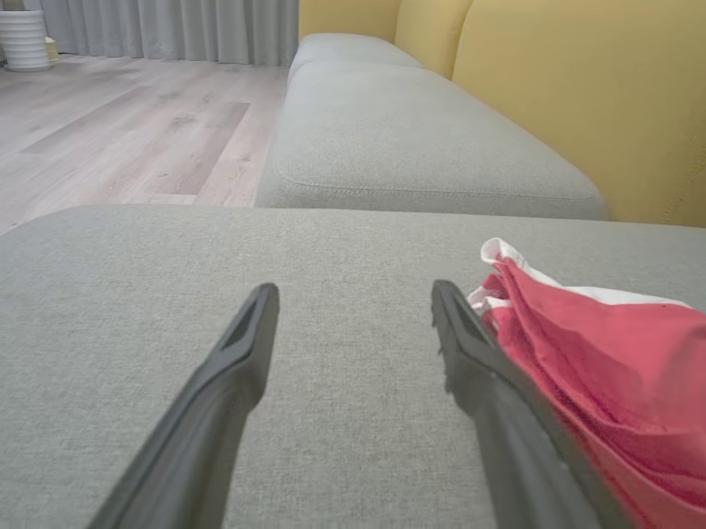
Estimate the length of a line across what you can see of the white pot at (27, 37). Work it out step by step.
True size ≈ 28.3 cm
Endpoints: (0, 43), (45, 34)
Size in pixels = √((45 - 0)² + (43 - 34)²) = 46 px
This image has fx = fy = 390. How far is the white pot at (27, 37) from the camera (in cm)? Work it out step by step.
Distance = focal length × true size / size in pixels = 390 × 28.3 / 46 = 239.9 cm
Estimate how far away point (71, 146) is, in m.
1.479
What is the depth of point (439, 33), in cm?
156.7
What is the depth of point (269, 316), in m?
0.094
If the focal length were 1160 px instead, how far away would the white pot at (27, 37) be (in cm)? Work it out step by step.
Distance = focal length × true size / size in pixels = 1160 × 28.3 / 46 = 713.7 cm
